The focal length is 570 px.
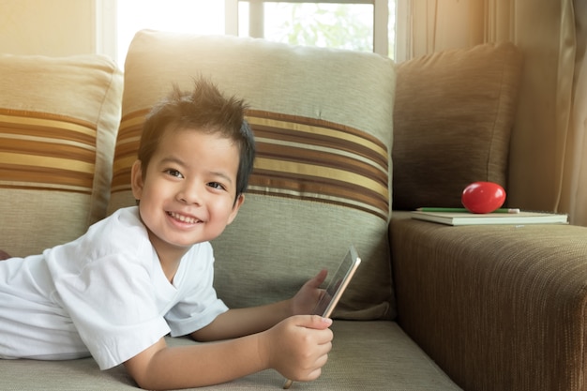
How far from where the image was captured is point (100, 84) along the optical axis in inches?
52.6

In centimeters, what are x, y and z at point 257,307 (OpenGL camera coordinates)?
(-7, -21, -109)

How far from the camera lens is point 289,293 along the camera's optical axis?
3.66 ft

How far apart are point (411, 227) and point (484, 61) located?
1.91ft

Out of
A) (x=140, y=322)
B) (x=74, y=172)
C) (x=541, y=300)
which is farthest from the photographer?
(x=74, y=172)

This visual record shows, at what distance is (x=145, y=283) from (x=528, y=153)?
1055 mm

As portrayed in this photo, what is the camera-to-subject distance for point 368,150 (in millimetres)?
1223

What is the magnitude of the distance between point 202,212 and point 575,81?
97 centimetres

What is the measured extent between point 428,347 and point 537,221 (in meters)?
0.30

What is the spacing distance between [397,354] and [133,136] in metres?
0.69

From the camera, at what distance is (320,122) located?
119cm

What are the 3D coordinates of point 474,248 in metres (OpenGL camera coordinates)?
(0.26, -0.08, -0.82)

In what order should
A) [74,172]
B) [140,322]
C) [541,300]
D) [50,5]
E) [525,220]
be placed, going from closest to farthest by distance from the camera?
[541,300] → [140,322] → [525,220] → [74,172] → [50,5]

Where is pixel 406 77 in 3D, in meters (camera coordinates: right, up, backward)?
(0.30, 0.31, -1.52)

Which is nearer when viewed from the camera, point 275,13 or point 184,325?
point 184,325

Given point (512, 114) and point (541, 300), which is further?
point (512, 114)

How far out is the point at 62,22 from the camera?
1905mm

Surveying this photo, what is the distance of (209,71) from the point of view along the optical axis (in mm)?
1211

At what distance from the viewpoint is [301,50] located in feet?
4.16

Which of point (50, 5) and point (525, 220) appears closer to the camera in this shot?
point (525, 220)

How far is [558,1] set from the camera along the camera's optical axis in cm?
142

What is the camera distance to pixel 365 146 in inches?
48.1

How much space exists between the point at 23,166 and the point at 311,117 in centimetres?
61
